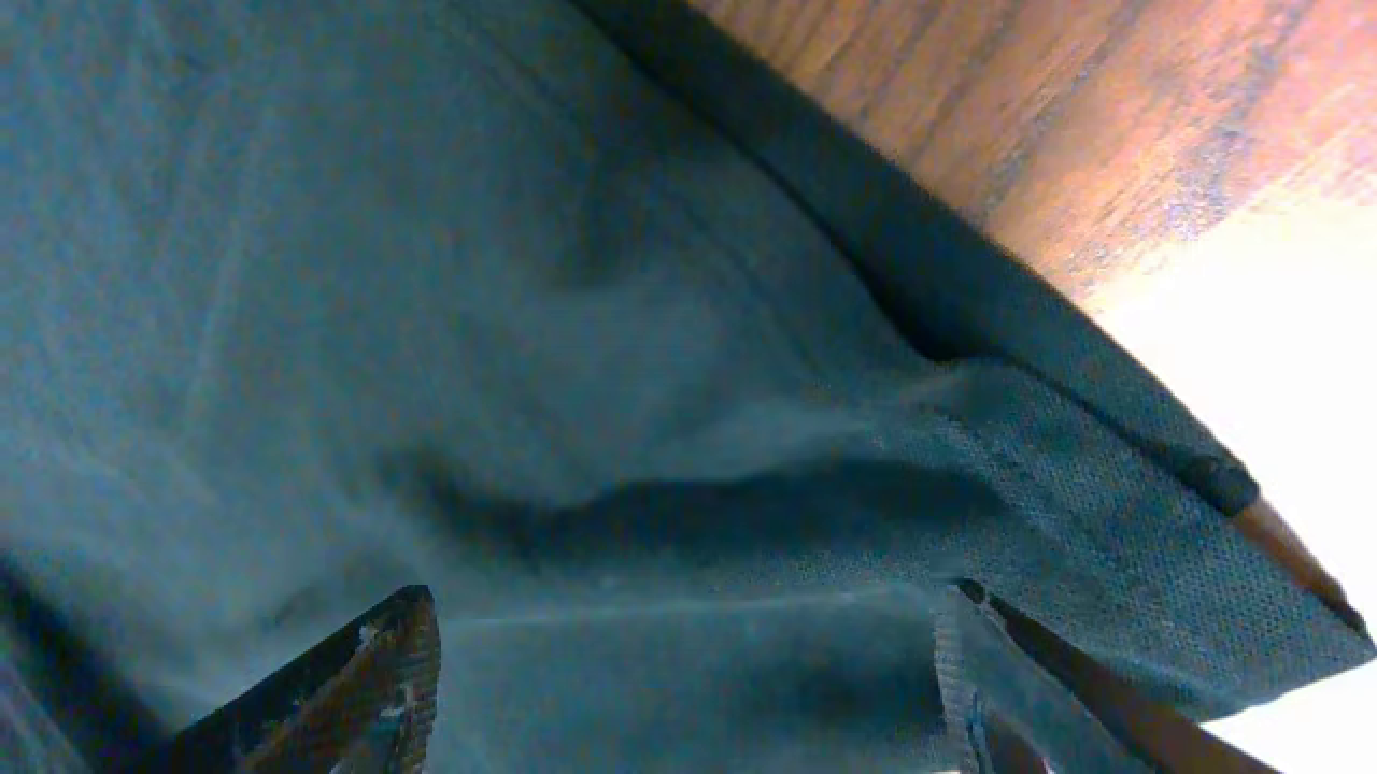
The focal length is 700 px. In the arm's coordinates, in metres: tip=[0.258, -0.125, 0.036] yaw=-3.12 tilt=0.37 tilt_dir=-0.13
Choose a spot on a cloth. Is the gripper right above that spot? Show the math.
Cloth: at (489, 325)
Going straight down, the gripper lands at: (769, 482)
Error right in the picture ≈ -0.063 m
Error up in the picture ≈ 0.023 m
Picture right, in the arm's axes = (cos(yaw), sin(yaw)) = (cos(-3.12), sin(-3.12)) = (-1.000, -0.022)
Picture up, in the arm's axes = (-sin(yaw), cos(yaw)) = (0.022, -1.000)
Move = error right · picture right + error up · picture up = -0.063 · (-1.000, -0.022) + 0.023 · (0.022, -1.000) = (0.064, -0.022) m
New position = tip + move = (0.258, -0.125) + (0.064, -0.022) = (0.322, -0.147) m
Length of the move = √(0.064² + (-0.022)²) = 0.068 m
Lined up (within 0.02 m)? 0.068 ≥ 0.02, so no
